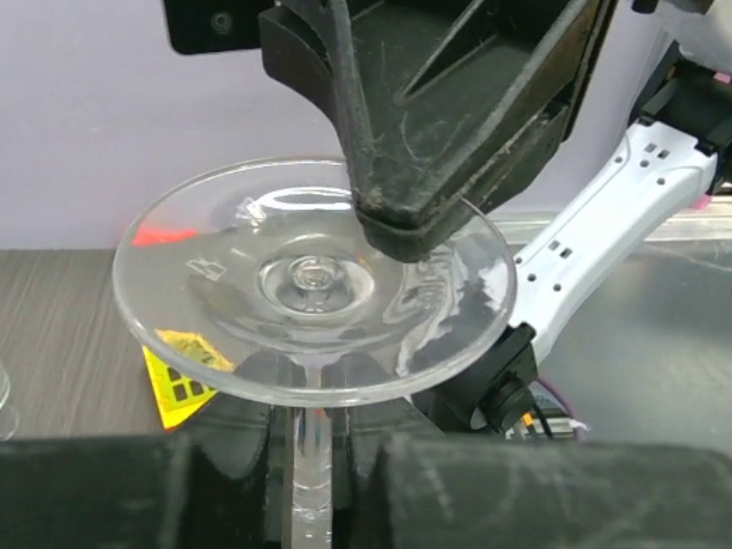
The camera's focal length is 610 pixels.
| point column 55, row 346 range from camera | 570 mm |
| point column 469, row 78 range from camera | 141 mm |
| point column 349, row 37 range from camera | 143 mm |
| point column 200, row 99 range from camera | 612 mm |
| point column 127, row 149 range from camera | 637 mm |
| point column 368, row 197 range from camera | 112 mm |
